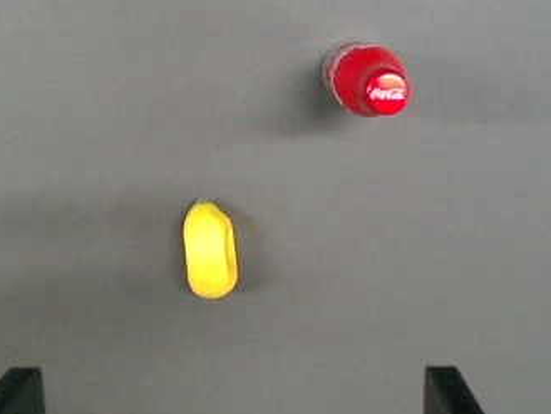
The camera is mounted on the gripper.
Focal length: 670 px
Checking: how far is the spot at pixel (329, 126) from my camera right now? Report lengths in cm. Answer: 58.0
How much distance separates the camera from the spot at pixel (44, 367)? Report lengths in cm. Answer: 66.0
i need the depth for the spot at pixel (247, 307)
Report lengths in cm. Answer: 63.0
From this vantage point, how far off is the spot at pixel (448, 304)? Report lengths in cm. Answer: 63.9
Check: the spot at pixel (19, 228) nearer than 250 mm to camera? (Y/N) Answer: N.
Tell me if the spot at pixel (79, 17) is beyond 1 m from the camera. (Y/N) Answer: N.
